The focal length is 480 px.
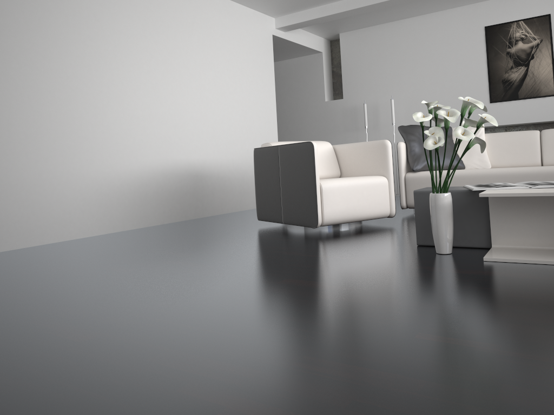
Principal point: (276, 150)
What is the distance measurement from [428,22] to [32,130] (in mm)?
5219

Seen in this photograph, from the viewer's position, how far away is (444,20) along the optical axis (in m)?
6.48

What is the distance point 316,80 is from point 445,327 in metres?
6.42

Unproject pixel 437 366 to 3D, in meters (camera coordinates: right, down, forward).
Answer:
(0.38, 0.51, 1.13)

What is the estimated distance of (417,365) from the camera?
1.13 m

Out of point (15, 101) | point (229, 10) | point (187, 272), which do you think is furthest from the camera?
point (229, 10)

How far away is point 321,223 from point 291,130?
15.0 feet

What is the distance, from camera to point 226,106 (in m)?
5.48

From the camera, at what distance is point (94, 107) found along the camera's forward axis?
13.2ft

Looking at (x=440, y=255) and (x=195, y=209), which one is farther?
(x=195, y=209)

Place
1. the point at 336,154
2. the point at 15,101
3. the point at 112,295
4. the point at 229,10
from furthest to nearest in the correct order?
1. the point at 229,10
2. the point at 336,154
3. the point at 15,101
4. the point at 112,295

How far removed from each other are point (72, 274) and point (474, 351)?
1.97 meters

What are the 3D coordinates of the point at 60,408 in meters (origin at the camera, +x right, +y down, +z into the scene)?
(-0.46, 0.55, 1.01)

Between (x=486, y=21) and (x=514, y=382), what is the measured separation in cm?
601

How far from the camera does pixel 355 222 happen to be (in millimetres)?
3653

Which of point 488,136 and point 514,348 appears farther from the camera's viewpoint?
point 488,136

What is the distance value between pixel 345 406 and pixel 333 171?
3.18m

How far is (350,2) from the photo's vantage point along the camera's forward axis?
5.81 m

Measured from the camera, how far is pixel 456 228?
2.59 m

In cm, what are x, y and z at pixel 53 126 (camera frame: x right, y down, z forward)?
(-174, -19, 371)

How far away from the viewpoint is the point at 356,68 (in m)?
7.20

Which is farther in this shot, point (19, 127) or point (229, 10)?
point (229, 10)

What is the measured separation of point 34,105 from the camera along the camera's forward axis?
142 inches
